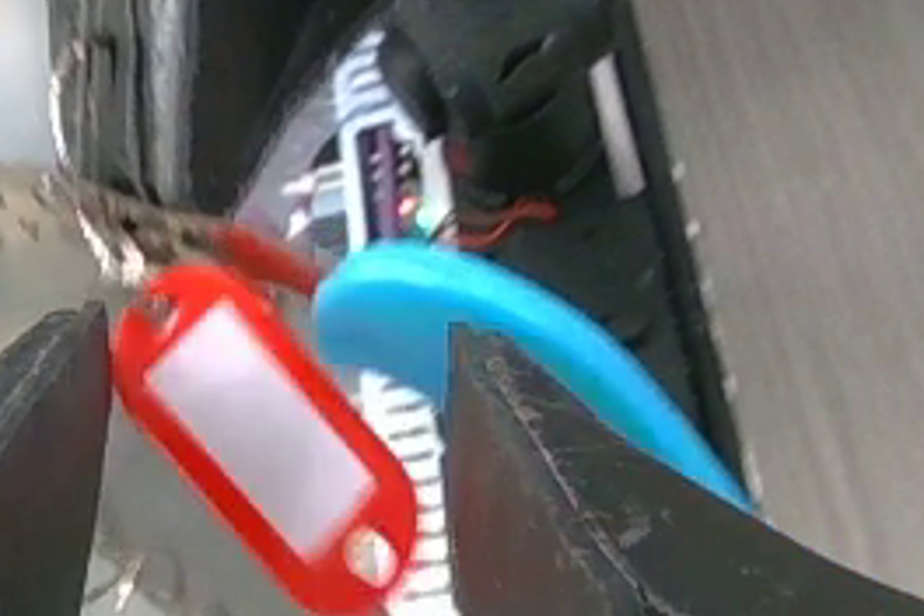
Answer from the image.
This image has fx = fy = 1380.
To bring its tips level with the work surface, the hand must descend 37.0 centimetres.
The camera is 49.6 centimetres above the work surface.
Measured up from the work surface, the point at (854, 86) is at 0.0 centimetres.
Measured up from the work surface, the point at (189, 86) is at 37.5 centimetres.
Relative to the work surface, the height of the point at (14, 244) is 36.6 centimetres.
